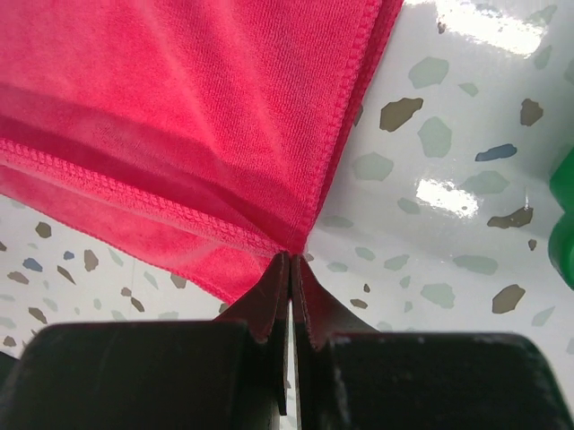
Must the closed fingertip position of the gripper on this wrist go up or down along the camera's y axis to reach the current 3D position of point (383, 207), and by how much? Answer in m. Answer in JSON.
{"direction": "up", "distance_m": 0.025}

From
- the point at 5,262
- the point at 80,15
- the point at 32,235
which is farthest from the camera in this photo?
the point at 5,262

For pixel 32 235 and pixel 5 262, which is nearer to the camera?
pixel 32 235

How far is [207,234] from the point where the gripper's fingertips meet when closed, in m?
0.05

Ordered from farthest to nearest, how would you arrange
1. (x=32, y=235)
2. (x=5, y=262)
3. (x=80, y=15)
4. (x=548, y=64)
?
1. (x=5, y=262)
2. (x=32, y=235)
3. (x=80, y=15)
4. (x=548, y=64)

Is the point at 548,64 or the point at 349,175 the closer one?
the point at 548,64

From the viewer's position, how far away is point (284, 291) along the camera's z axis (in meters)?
0.10

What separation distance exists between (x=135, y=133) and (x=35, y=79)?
0.07 metres

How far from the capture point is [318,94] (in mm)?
149

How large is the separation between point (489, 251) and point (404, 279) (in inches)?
1.75

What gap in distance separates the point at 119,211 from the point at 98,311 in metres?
0.12

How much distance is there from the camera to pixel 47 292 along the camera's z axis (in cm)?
28.2

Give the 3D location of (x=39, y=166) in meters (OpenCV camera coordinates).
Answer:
(-0.127, -0.027, 0.174)

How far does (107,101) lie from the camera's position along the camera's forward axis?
0.18 metres

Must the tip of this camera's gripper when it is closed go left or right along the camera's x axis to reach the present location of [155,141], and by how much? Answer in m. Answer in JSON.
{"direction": "left", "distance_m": 0.069}

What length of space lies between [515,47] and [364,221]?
9.7 centimetres

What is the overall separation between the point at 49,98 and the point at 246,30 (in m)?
0.12

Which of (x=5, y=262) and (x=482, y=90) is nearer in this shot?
(x=482, y=90)

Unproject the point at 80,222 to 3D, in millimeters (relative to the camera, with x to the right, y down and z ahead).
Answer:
(-130, 1, 213)

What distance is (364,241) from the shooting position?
0.19 m

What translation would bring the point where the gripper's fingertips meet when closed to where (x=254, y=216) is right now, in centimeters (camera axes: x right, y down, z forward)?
(-1.8, -2.0, 2.4)

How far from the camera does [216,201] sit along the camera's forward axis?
0.17 metres

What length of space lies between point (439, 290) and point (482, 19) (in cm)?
13.0

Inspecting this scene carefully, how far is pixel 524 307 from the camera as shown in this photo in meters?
0.18

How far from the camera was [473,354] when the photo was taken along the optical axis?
1.26 inches

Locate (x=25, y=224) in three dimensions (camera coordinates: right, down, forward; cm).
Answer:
(-19.4, 0.3, 25.2)

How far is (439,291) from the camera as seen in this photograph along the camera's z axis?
192 mm
